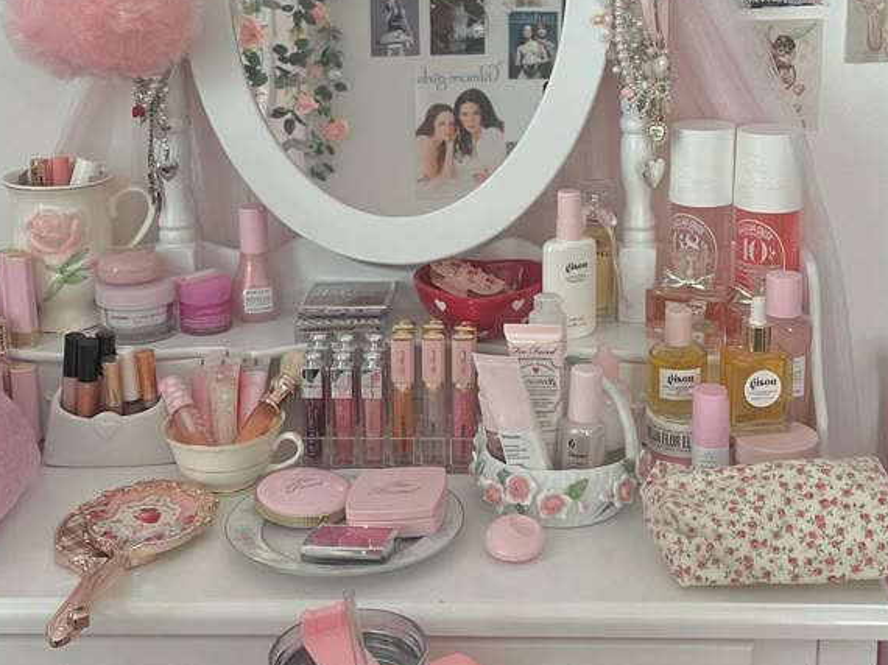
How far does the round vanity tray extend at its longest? Roughly 0.17 m
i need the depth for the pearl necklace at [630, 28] Roughly 1.55 m
